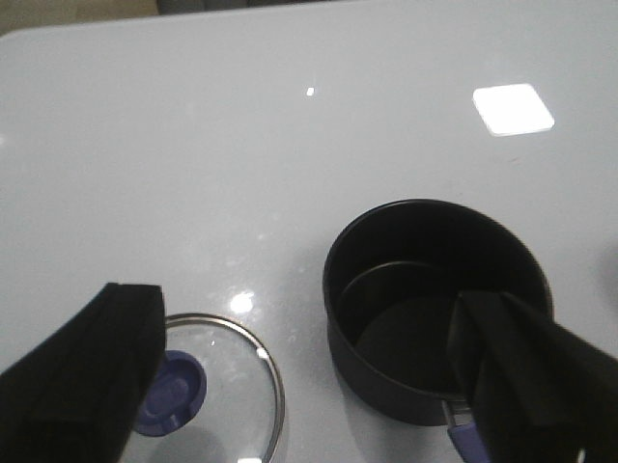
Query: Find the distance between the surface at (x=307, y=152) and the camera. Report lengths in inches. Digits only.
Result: 22.8
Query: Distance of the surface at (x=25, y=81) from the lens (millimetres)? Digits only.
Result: 672
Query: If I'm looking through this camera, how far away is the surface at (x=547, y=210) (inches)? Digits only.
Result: 20.4
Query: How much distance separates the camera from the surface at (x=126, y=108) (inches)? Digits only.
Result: 25.0
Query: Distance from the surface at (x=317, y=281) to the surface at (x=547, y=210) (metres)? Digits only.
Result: 0.266
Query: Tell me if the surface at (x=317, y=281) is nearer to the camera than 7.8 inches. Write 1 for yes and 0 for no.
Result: 0
